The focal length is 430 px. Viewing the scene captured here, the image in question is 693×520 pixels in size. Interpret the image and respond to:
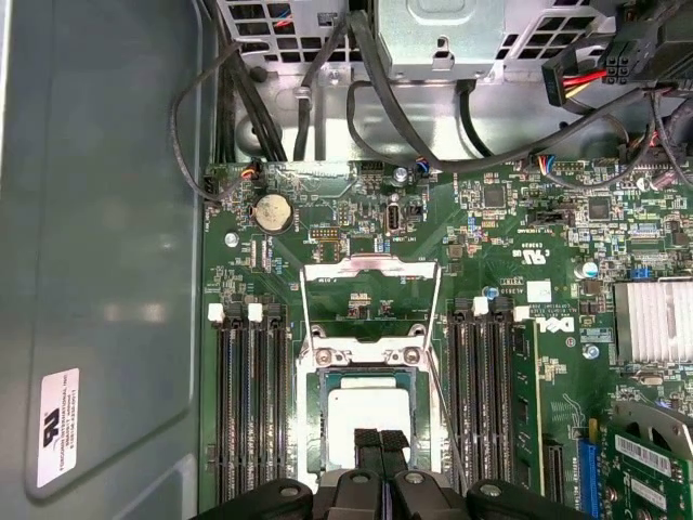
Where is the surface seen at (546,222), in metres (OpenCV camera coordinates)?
(0.109, -0.024, 0.232)

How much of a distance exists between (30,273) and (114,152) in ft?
0.199

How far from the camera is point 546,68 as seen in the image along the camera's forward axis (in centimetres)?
20.3

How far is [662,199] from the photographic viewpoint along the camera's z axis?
237mm

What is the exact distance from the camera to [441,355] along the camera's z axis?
0.230 meters

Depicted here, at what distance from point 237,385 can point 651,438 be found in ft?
0.631

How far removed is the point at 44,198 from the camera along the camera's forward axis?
0.389 ft

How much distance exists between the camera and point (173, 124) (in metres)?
0.203

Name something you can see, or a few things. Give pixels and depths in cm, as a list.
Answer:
- cpu cover (369, 263): 23.4 cm

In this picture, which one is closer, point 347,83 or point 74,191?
point 74,191

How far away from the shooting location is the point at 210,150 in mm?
255

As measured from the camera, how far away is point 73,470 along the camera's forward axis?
12.9cm

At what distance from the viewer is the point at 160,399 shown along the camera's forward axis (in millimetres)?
190

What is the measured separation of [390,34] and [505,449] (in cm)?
20.5

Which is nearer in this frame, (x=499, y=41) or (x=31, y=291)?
(x=31, y=291)

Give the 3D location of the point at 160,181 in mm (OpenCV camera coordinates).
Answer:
(-84, -38, 193)

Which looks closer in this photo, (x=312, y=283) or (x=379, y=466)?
(x=379, y=466)

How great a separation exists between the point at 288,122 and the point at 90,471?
0.674 feet
